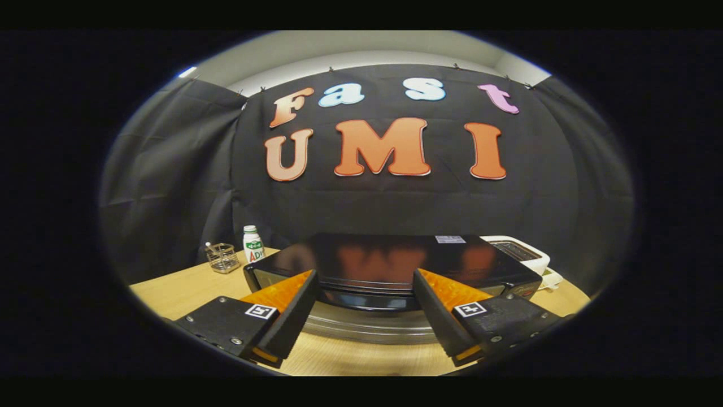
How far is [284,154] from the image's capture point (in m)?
0.786

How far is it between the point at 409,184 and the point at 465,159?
0.256 meters

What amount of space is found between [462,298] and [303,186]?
0.790 m

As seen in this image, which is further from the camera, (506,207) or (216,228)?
(216,228)

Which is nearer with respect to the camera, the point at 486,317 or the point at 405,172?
the point at 486,317

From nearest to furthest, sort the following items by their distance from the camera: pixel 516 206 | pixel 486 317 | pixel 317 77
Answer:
pixel 486 317
pixel 516 206
pixel 317 77

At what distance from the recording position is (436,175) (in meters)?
0.647

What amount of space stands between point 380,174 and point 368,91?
45.7 centimetres

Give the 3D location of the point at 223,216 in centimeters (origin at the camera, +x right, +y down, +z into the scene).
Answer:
(-78.7, 3.6, 79.6)

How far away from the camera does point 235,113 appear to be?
2.644 ft

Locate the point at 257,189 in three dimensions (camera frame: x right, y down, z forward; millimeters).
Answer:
(-565, -128, 842)

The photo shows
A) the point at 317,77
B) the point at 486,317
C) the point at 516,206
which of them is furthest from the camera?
the point at 317,77

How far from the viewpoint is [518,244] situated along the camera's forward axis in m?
0.323

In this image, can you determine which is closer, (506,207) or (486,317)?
(486,317)

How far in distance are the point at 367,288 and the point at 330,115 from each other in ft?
2.680

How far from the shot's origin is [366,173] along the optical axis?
2.316 feet

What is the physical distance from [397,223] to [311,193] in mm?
389

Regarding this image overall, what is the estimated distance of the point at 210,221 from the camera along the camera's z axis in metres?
0.723

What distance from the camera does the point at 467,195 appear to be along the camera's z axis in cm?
62.8

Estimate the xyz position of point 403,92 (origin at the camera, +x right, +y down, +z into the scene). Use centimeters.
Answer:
(16.1, -58.7, 62.9)

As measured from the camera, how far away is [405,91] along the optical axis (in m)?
0.627

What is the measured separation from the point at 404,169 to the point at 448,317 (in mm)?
652

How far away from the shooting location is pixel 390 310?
0.436 ft
